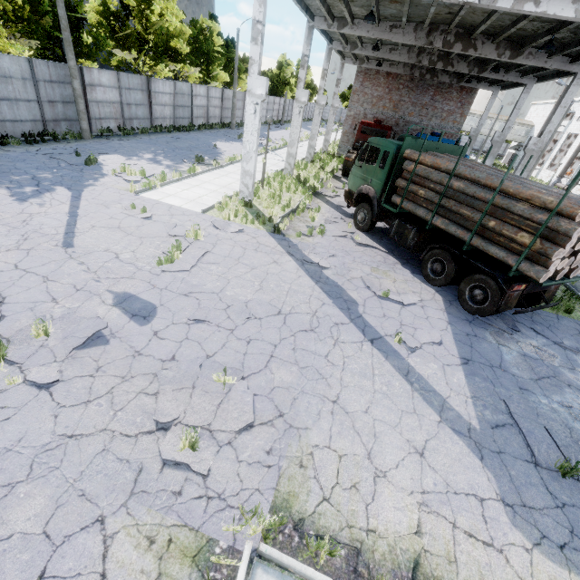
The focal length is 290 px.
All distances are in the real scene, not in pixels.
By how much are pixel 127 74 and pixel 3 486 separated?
25888mm

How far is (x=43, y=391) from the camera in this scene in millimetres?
4590

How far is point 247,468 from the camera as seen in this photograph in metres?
4.18

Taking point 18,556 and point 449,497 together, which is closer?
point 18,556

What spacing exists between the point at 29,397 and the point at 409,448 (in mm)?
6124

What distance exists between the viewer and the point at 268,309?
7.30 metres

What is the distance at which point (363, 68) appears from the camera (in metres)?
26.2

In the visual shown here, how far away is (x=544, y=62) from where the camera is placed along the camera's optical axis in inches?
529

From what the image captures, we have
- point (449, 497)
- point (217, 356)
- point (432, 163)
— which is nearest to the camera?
point (449, 497)

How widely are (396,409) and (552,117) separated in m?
17.7

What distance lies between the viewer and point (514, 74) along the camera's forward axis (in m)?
18.2

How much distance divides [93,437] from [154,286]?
383cm

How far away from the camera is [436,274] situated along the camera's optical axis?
9.91m

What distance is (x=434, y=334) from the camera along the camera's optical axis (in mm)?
7512

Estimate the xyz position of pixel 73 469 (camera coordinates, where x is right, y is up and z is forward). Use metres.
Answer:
(-2.84, -2.36, 3.81)

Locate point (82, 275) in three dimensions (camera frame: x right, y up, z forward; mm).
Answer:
(-5104, 369, 7148)

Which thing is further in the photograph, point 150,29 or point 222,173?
point 150,29

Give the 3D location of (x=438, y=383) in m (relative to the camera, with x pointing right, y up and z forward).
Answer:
(3.17, -2.01, 6.20)

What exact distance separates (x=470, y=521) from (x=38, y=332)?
7.73 meters

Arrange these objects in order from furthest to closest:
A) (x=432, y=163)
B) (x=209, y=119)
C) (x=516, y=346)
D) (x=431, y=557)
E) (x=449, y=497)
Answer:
(x=209, y=119) > (x=432, y=163) > (x=516, y=346) > (x=449, y=497) > (x=431, y=557)

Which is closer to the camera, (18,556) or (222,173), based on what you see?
(18,556)

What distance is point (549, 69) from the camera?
14797mm

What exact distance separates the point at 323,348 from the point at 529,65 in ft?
64.4
